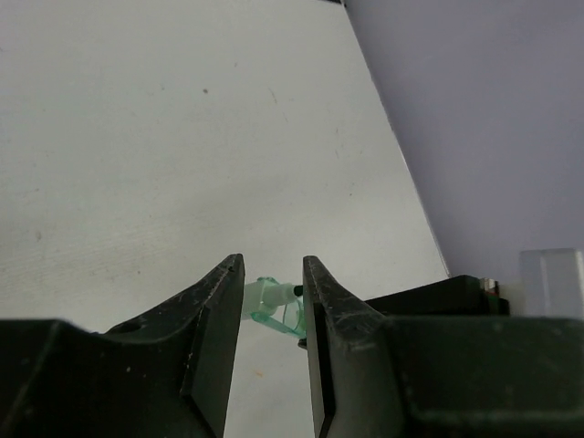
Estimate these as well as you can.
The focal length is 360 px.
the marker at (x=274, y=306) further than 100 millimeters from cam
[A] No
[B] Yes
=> B
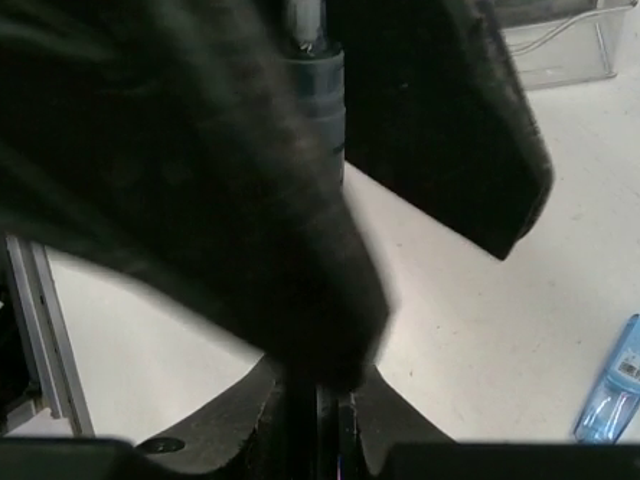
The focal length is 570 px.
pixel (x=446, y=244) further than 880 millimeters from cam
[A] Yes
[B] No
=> B
